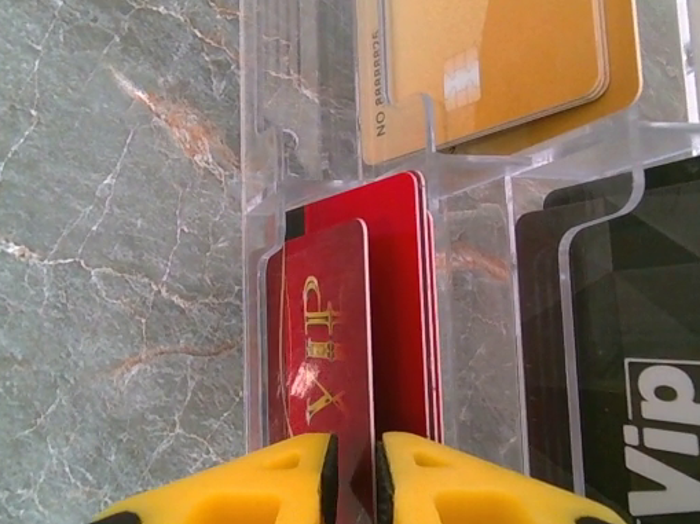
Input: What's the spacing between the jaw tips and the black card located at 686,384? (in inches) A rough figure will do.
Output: Roughly 2 in.
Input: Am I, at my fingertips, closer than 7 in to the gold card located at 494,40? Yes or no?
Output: yes
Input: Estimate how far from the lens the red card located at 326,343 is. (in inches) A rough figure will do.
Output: Roughly 4 in from the viewpoint.
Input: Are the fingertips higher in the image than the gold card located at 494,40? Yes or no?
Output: No.
